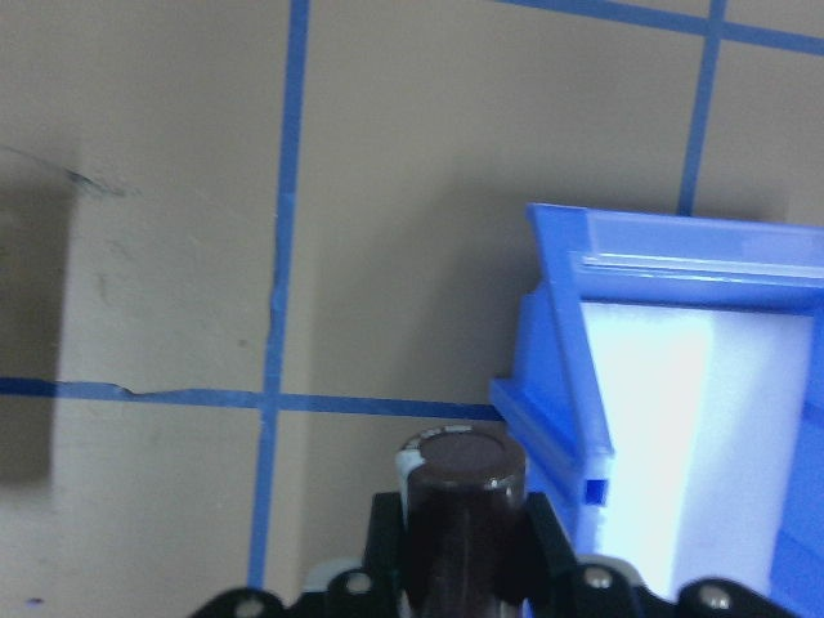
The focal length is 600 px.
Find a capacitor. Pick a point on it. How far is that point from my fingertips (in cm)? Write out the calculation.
Where the fingertips would meet: pixel (460, 528), depth ≈ 16.0 cm
Capacitor: pixel (461, 473), depth ≈ 13.5 cm
Ahead = object depth − fingertip depth = 13.5 − 16.0 = -2.5 cm
Right of the fingertips ≈ -0.1 cm
Down from the fingertips ≈ -2.2 cm
Distance = √(ahead² + right² + down²) = √((-2.5)² + (-0.1)² + (-2.2)²) = 3.3 cm
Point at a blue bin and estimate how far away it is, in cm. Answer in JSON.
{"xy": [744, 271], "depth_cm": 30.6}
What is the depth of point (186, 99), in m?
0.31
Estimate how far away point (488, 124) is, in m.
0.33
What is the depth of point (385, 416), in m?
0.35
